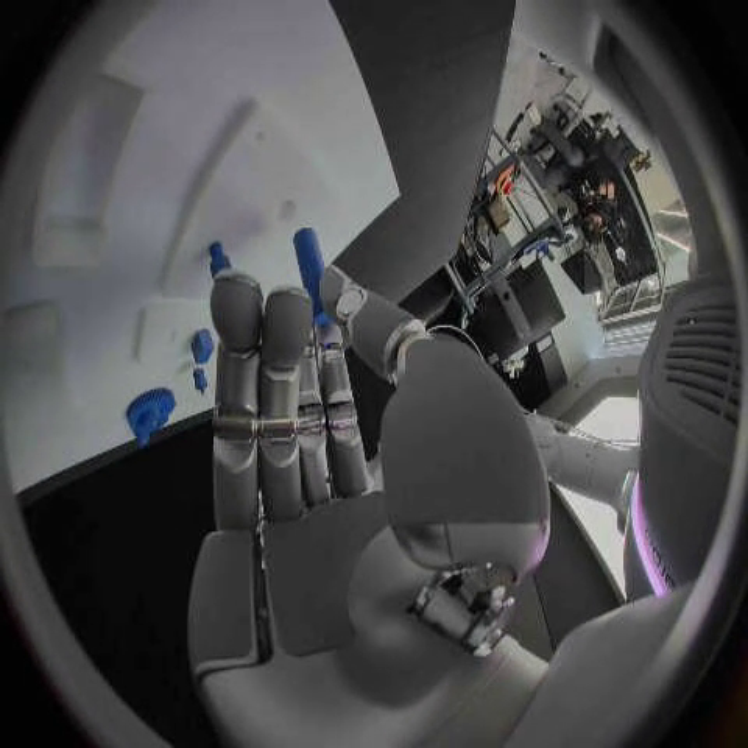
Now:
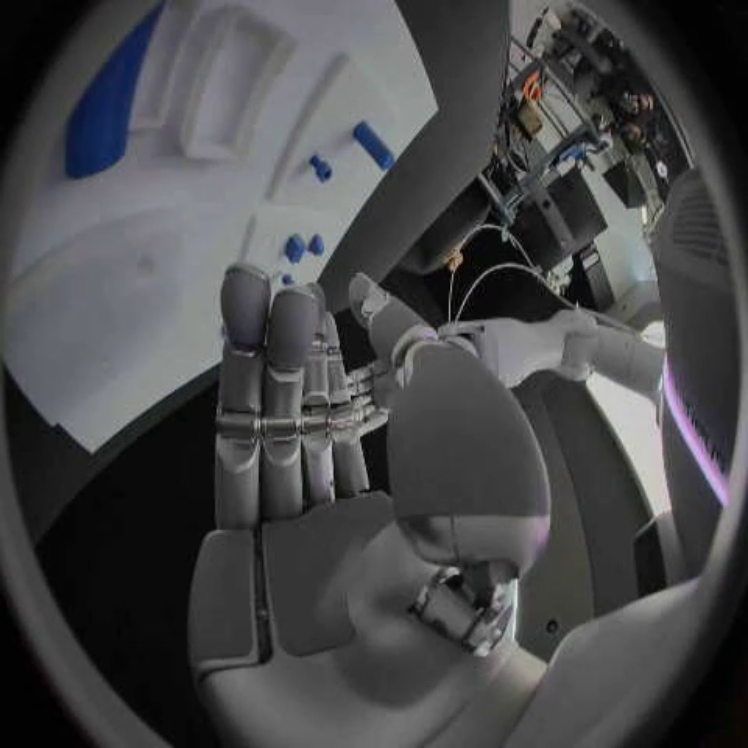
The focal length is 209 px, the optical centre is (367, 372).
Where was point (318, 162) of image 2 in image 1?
[217, 251]
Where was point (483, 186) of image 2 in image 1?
[447, 274]
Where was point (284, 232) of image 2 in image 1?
[187, 326]
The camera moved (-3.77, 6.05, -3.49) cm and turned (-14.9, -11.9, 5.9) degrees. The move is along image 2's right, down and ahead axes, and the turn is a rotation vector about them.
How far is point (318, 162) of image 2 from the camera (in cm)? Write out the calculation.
Match in image 1: (217, 251)
Lens distortion: too large to triangulate
Estimated depth ≈ 13.5 cm
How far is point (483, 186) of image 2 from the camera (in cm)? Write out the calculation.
Match in image 1: (447, 274)
Lens distortion: too large to triangulate
Estimated depth ≈ 81.8 cm
